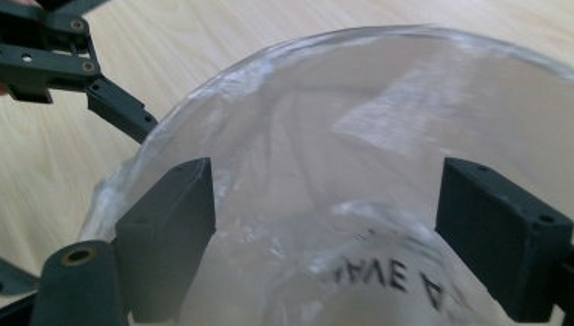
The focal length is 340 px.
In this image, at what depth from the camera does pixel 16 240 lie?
27.5 centimetres

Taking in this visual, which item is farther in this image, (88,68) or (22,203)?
(22,203)

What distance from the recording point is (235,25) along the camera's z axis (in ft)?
1.103

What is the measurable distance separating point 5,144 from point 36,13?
0.738 feet

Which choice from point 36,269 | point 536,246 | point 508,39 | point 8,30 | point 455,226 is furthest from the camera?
point 508,39

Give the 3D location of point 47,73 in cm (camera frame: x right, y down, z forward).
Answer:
(-10.8, -4.1, 15.3)

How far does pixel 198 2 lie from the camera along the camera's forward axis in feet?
1.170

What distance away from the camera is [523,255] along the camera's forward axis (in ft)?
0.215

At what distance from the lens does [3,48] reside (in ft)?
0.476

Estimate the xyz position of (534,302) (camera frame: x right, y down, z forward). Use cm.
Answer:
(5.1, 2.8, 6.7)

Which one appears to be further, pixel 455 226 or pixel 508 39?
pixel 508 39

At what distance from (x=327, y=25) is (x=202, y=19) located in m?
0.130

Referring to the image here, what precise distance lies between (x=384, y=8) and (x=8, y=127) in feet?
1.233

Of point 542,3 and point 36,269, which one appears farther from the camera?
point 542,3

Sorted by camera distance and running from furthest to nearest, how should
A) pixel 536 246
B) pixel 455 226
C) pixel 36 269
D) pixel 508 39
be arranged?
pixel 508 39 > pixel 36 269 > pixel 455 226 > pixel 536 246

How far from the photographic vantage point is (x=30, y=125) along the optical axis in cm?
31.8

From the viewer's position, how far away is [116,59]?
13.36 inches

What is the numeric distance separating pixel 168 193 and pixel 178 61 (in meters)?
0.283

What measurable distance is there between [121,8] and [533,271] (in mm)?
426

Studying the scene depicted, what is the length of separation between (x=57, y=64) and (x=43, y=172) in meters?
0.187

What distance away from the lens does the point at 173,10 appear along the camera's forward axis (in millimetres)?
356

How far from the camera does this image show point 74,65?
6.17 inches

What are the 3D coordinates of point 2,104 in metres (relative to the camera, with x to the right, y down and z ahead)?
(-0.278, -0.058, 0.334)
